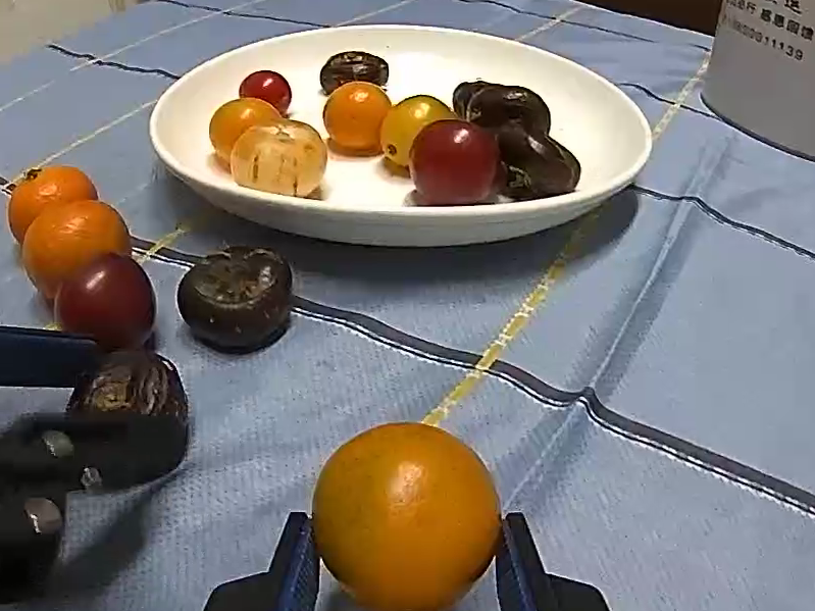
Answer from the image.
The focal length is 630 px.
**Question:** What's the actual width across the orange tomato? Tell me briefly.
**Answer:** Probably around 3.4 cm.

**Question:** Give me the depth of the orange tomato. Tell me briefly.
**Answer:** Maybe 10.2 cm.

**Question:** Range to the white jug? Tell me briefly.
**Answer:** It's roughly 30.0 cm from the lens.

